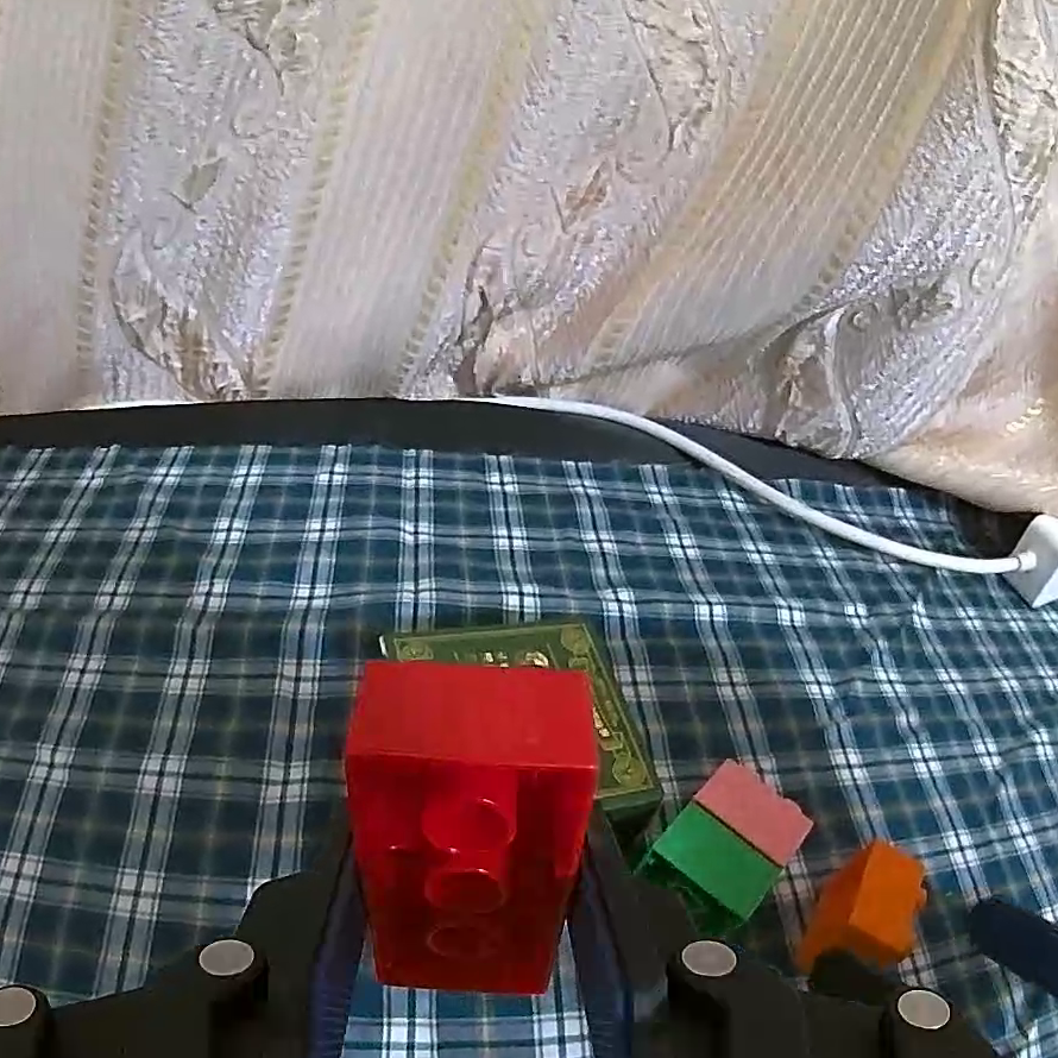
Input: What's the grasp width for the red brick in centimetres? A rough figure will do.
Output: ~3 cm
Input: In terms of depth, which comes first from the camera: the cream curtain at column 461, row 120 or the red brick?
Output: the red brick
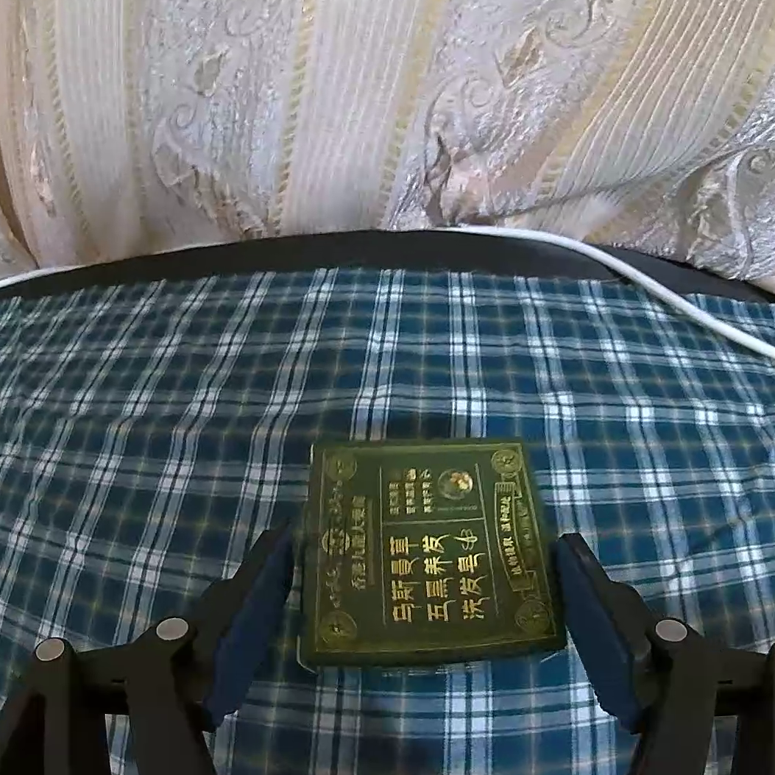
Input: What's the grasp width for the dark green box in centimetres? A rough figure will do.
Output: ~7 cm
Input: In terms of depth, which comes first from the camera: the dark green box or the cream patterned curtain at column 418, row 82?
Output: the dark green box
